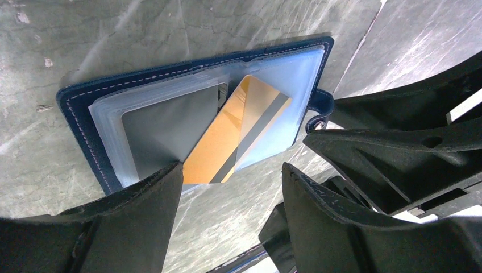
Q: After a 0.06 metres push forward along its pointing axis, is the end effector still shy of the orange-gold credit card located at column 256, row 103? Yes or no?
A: no
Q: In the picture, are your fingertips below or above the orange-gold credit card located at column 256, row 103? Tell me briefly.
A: The fingertips appear below the orange-gold credit card located at column 256, row 103 in the picture.
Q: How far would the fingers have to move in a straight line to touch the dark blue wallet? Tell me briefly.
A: Looks like 0.086 metres.
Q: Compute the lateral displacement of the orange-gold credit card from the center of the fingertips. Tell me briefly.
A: About 0.016 metres to the right, I think.
